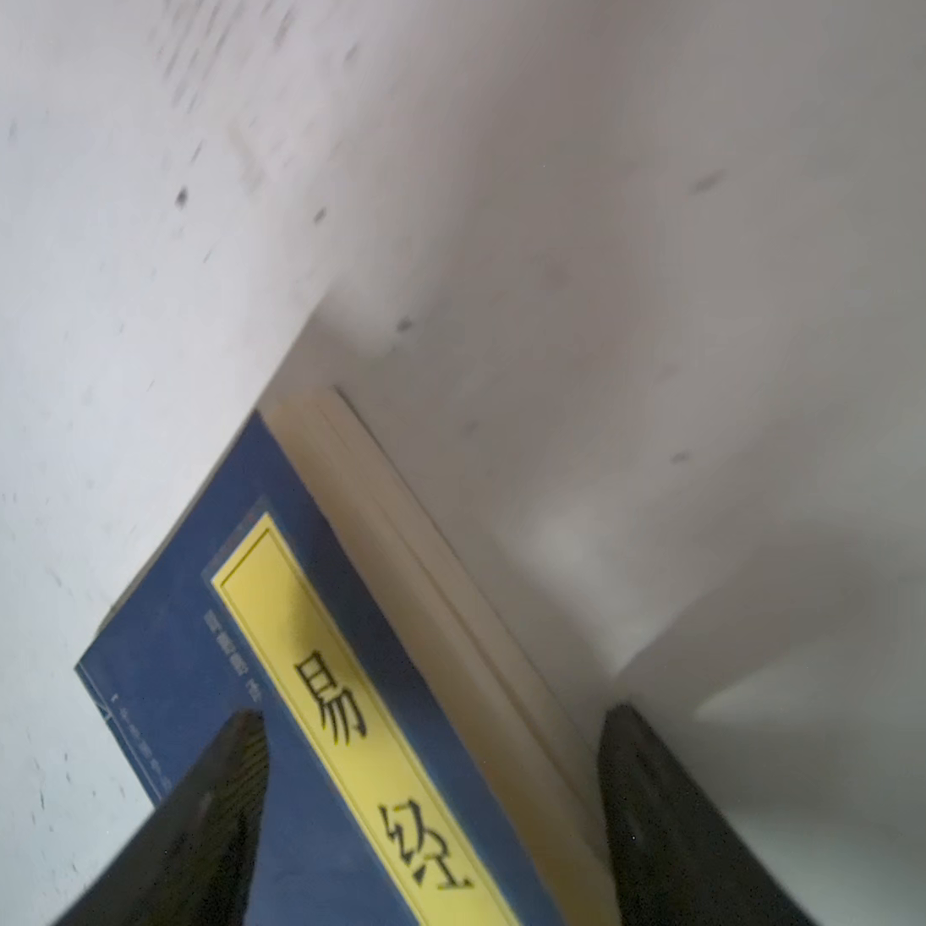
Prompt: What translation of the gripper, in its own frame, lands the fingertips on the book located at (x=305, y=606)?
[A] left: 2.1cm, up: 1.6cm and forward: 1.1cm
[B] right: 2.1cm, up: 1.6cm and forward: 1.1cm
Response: A

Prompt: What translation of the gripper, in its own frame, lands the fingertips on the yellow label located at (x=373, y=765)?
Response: Left: 0.9cm, down: 0.5cm and back: 0.2cm.

